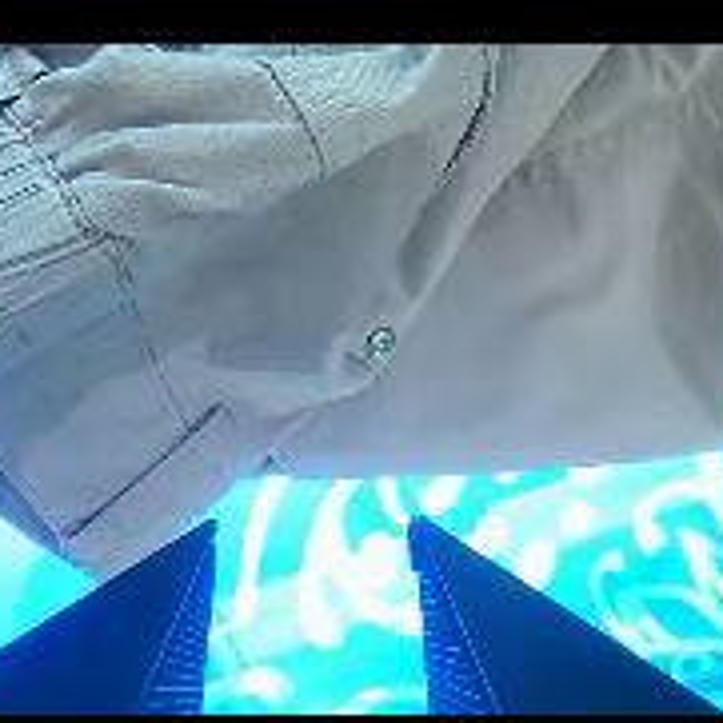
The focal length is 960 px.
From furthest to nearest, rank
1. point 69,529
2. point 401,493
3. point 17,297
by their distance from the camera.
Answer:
point 401,493, point 69,529, point 17,297

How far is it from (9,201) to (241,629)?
18.6 cm

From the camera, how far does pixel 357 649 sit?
32.2 centimetres

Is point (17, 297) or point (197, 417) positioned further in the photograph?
point (197, 417)

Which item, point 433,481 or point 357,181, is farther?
point 433,481

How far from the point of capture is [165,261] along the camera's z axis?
0.593 ft

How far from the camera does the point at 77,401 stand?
0.669 feet

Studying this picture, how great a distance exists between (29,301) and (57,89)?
0.039 meters

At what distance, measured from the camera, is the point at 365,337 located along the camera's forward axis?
0.220 metres

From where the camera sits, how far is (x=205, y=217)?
6.70 inches

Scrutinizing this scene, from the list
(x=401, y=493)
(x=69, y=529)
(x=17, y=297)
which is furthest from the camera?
(x=401, y=493)

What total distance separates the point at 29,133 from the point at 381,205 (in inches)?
2.84

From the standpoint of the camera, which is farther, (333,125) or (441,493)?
(441,493)

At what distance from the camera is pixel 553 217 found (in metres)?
0.269

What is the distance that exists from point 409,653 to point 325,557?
0.151 ft

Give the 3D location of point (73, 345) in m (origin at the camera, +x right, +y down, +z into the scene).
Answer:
(-0.059, -0.003, 0.195)

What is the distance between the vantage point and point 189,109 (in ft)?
0.565

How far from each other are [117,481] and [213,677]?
0.121 metres

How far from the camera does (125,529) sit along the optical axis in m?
0.223

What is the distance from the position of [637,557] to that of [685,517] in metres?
0.022

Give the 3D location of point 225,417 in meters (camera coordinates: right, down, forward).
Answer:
(-0.032, 0.013, 0.225)

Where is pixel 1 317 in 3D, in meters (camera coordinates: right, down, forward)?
(-0.063, -0.008, 0.166)

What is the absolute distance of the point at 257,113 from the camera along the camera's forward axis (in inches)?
6.76
